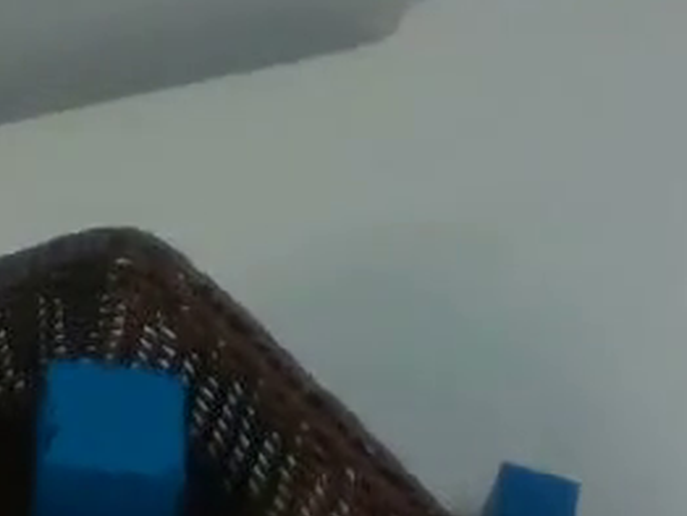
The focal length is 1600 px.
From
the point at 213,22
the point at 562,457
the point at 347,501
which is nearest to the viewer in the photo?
the point at 347,501

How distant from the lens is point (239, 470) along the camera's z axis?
592mm

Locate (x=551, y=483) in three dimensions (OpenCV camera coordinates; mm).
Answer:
(78, 85, 614)

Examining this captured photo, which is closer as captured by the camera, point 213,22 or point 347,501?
point 347,501

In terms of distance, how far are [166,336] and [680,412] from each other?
0.754 ft

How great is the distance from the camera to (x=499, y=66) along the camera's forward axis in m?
0.870

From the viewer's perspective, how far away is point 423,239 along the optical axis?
75.3cm

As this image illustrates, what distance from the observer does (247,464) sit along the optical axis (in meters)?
0.588

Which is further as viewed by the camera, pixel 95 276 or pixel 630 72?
pixel 630 72

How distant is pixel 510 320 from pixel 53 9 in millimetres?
262

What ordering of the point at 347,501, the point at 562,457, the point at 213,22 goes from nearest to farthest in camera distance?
the point at 347,501, the point at 562,457, the point at 213,22

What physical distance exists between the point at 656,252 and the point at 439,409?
16.2 cm

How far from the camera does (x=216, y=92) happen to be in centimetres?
80.7

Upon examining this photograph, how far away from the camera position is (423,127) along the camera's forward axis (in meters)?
0.817

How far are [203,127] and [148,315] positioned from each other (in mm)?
193

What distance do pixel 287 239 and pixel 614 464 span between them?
176 mm

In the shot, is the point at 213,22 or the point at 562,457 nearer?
the point at 562,457

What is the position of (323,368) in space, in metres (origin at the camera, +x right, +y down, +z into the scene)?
(-0.008, 0.046, 0.678)

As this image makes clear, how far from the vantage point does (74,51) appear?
79.2 centimetres

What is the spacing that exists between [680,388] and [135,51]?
316 mm

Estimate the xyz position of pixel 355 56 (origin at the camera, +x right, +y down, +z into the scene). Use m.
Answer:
(0.006, -0.106, 0.853)

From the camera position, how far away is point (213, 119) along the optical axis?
790 mm

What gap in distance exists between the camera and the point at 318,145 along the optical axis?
0.790m
